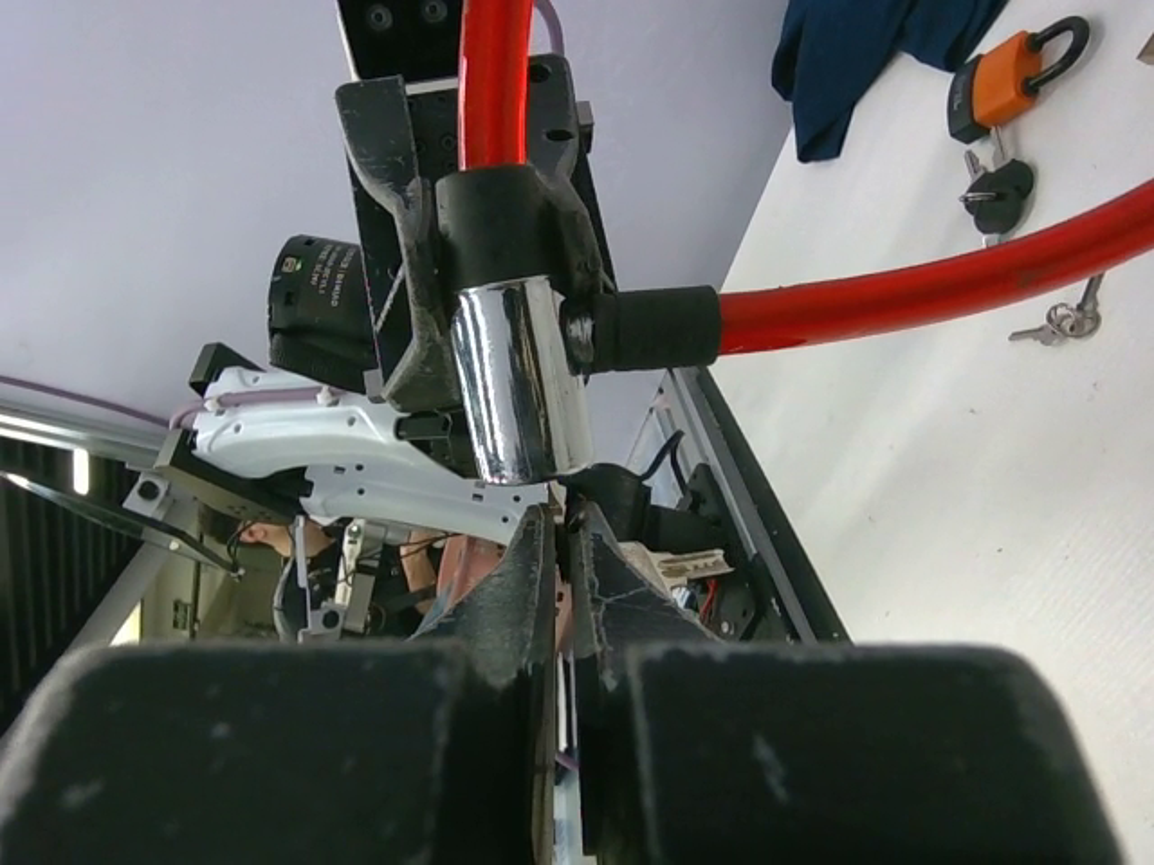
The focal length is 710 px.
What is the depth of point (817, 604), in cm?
46.2
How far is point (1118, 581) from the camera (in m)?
0.269
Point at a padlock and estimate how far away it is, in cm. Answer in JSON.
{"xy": [996, 89], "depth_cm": 37.6}
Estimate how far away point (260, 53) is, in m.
0.655
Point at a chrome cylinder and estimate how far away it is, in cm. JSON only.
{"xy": [523, 395], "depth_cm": 13.2}
